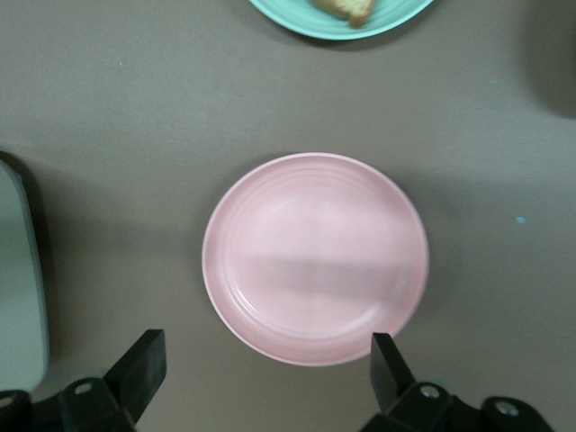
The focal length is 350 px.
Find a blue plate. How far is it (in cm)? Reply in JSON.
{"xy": [299, 15], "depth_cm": 27.8}
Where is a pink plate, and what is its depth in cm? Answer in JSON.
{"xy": [315, 251], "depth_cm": 33.0}
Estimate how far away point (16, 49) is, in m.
0.300
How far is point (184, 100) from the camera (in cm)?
30.6
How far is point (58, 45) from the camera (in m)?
0.299
